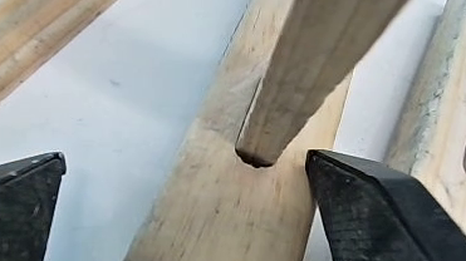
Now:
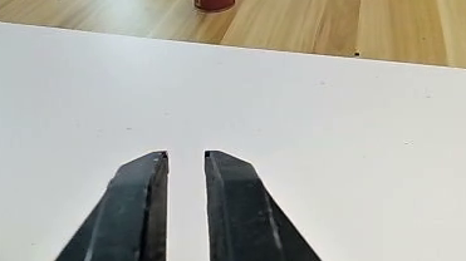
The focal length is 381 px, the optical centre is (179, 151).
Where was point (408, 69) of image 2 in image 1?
out of view
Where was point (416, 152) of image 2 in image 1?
out of view
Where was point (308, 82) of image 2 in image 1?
out of view
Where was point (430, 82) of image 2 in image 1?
out of view
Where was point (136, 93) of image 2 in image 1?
out of view
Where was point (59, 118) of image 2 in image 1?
out of view
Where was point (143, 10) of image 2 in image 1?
out of view
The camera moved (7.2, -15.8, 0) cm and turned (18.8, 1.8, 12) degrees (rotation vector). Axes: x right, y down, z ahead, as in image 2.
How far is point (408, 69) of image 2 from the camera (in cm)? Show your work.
Match in image 1: out of view, so can't triangulate
Estimated depth: about 33.0 cm
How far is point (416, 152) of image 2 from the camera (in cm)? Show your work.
Match in image 1: out of view, so can't triangulate
Estimated depth: about 26.6 cm
